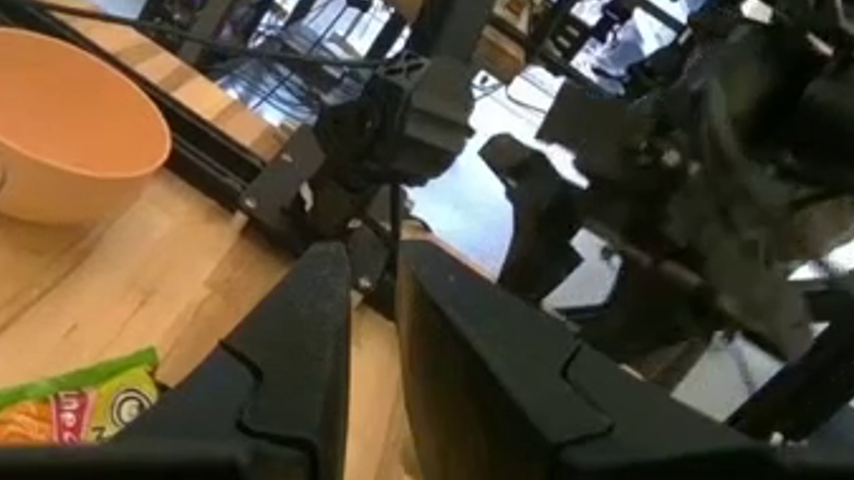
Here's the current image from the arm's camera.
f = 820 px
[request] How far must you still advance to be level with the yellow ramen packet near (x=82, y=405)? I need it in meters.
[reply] 0.208 m
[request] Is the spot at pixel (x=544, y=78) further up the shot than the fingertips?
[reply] yes
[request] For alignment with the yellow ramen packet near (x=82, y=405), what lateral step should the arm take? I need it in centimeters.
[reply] left: 11.3 cm
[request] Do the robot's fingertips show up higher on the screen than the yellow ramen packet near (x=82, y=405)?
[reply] yes
